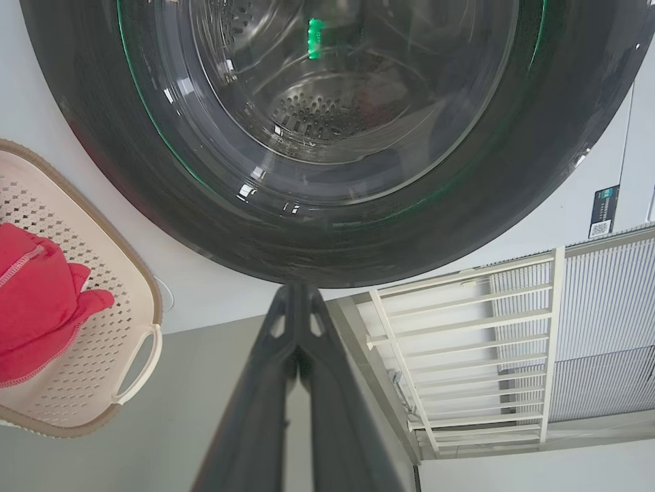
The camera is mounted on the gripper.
So which is further, the spot at pixel (x=21, y=120) or the spot at pixel (x=117, y=329)?
the spot at pixel (x=117, y=329)
I'd like to know which is nearer the camera: the spot at pixel (x=453, y=186) or the spot at pixel (x=151, y=400).
the spot at pixel (x=453, y=186)
How much farther into the scene does the spot at pixel (x=602, y=171) lie than the spot at pixel (x=569, y=61)? Roughly is fine.
83 mm
What distance separates the spot at pixel (x=195, y=66) from the camera? Roughly is fine.
309 mm
